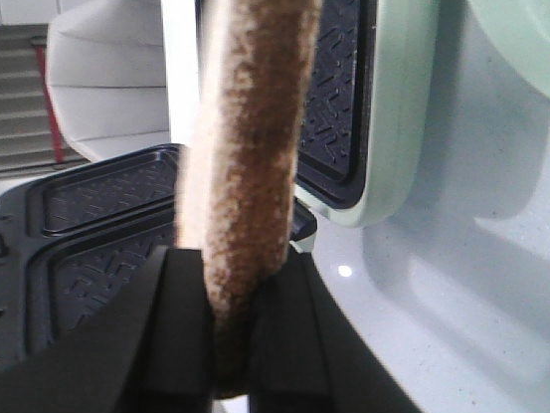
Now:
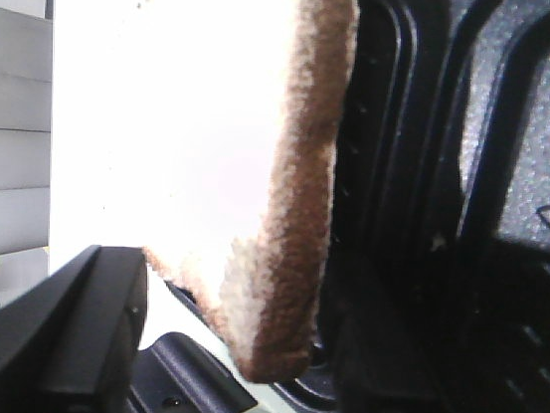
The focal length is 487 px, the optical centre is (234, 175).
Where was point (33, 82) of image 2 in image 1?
[159, 47]
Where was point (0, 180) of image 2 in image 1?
[143, 128]
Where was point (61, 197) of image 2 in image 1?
[177, 119]
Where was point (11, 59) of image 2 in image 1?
[143, 32]
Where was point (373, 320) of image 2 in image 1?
on the gripper
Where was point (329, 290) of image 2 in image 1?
on the gripper
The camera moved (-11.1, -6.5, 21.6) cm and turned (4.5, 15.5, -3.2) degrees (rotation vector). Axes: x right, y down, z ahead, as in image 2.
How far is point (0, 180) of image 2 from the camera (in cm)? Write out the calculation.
Match in image 1: (143, 128)
Lens distortion: small
With the camera's turn undone = (143, 128) rotated by (-4.5, -15.5, 3.2) degrees = (-1, 155)
Shift in y = 155 - 180 = -25 px
Pixels from centre = 155 - 175 = -20 px
Depth = (focal length * move down - pixels from centre * move ahead) / shift = (487 * (-6.5) - (-20) * 21.6) / (-25) = (-3165.5 - (-432)) / (-25) = -2733.5 / (-25) = 109.3 cm
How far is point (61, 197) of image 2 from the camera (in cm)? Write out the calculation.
Match in image 1: (177, 119)
Lens distortion: small
With the camera's turn undone = (177, 119) rotated by (-4.5, -15.5, 3.2) degrees = (39, 148)
Shift in y = 148 - 197 = -49 px
Pixels from centre = 148 - 175 = -27 px
Depth = (focal length * move down - pixels from centre * move ahead) / shift = (487 * (-6.5) - (-27) * 21.6) / (-49) = (-3165.5 - (-583.2)) / (-49) = -2582.3 / (-49) = 52.7 cm
